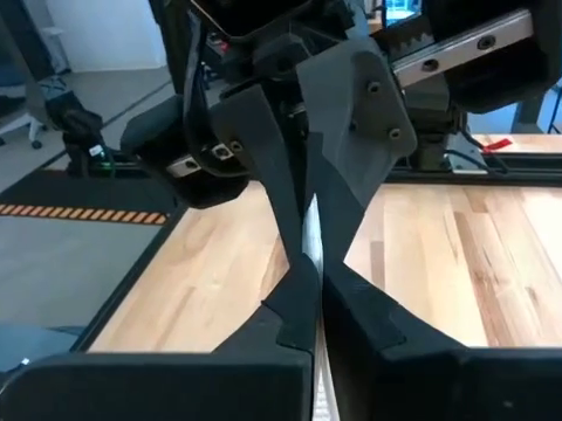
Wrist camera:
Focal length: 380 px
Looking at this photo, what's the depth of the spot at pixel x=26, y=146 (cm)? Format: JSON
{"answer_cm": 307.4}
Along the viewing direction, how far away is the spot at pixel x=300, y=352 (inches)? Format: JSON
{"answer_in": 2.3}
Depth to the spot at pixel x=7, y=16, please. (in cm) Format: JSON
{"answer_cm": 58.3}
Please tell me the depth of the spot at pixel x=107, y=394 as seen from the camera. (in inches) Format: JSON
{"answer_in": 1.4}
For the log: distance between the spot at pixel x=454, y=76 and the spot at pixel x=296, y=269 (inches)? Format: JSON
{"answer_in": 4.8}
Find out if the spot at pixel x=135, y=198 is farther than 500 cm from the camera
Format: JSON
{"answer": false}
